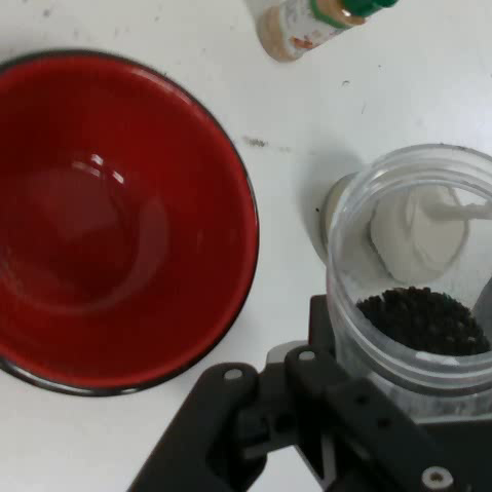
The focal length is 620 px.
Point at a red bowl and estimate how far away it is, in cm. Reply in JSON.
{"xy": [128, 219], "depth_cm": 33.7}
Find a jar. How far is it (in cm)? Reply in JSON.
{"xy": [478, 234], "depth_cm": 18.5}
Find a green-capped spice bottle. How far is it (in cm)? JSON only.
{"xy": [293, 27], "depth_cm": 40.4}
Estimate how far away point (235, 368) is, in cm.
14.0
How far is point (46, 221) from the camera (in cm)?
31.2
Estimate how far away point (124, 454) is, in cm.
33.2
